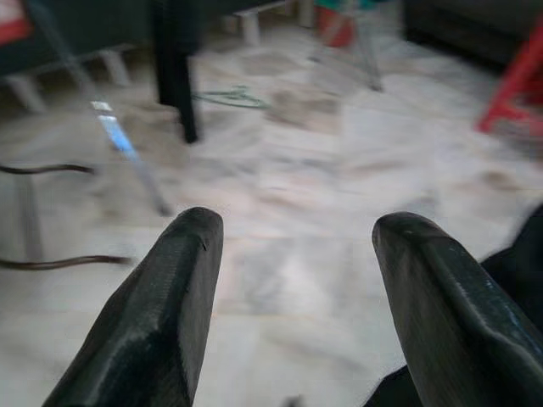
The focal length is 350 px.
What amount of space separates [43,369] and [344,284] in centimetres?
75.7

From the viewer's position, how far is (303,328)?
0.845 metres

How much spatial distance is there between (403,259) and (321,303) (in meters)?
0.839

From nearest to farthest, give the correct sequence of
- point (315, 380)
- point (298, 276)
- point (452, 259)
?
1. point (452, 259)
2. point (315, 380)
3. point (298, 276)

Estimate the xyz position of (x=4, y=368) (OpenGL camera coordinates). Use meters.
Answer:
(-0.641, -0.390, -0.815)

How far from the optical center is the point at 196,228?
8.0 centimetres

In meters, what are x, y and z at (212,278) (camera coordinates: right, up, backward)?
(-0.016, -0.019, -0.088)

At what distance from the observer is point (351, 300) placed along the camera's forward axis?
0.878m

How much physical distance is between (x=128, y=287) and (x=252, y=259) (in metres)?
0.917

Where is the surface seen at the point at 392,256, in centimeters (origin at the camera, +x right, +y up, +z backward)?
(3.0, -1.4, -8.9)

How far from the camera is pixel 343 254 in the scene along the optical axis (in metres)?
0.958

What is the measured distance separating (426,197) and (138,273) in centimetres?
112.5

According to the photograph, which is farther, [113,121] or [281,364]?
[113,121]

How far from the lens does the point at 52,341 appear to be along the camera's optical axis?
2.763 feet

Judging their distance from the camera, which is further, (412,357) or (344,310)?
(344,310)

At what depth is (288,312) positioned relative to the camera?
86.9 centimetres

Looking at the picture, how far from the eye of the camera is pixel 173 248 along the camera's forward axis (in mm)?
70

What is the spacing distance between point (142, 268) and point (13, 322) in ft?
3.523

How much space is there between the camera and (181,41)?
3.102ft

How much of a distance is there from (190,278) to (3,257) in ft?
4.024

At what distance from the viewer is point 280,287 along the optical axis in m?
0.911

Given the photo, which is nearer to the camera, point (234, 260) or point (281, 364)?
point (281, 364)

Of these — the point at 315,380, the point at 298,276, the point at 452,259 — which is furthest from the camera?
the point at 298,276
